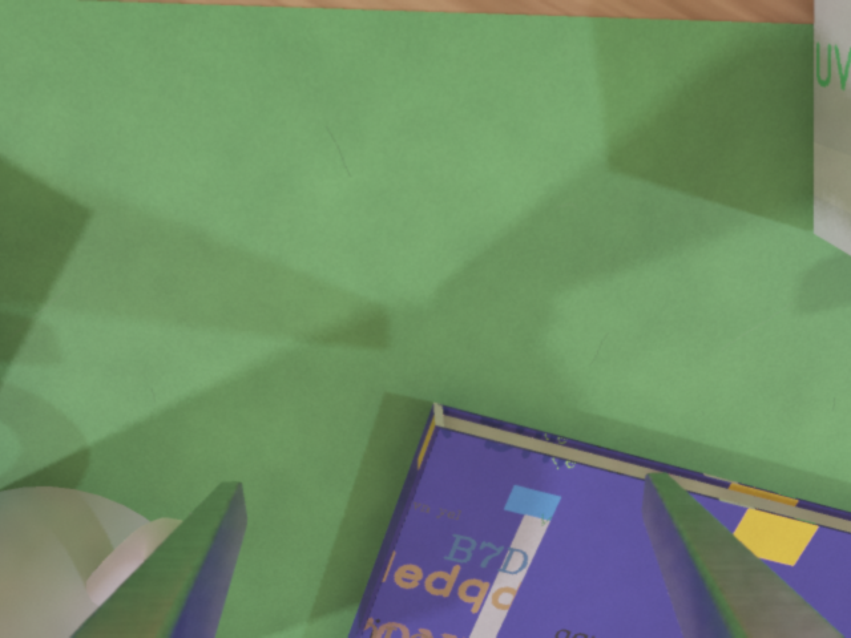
Distance from the fingertips to the point at 109,274: 3.3 in.
To be level with the point at 648,85, the gripper must still advance 1.7 in.
Getting the TCP in line with the point at 648,85 takes 1.6 in to the right and 2.5 in up.
In the gripper's forward direction, the gap from the tips to the point at 172,306 measures 1.6 in.
In its own frame, the gripper should go toward the point at 172,306 by 2.3 in to the left and 0.8 in up.
